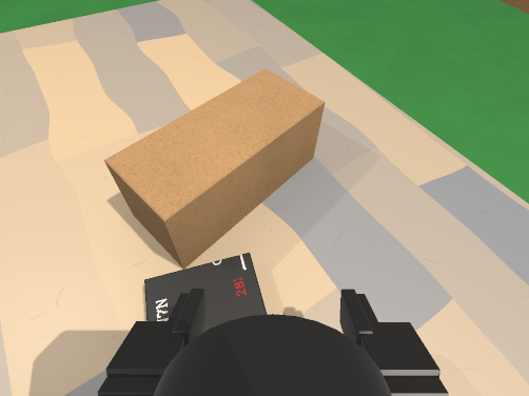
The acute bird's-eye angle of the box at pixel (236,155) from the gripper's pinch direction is 48 degrees.
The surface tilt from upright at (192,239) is 0 degrees.
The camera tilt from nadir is 35 degrees.
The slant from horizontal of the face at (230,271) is 0 degrees.
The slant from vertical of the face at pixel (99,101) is 90 degrees.
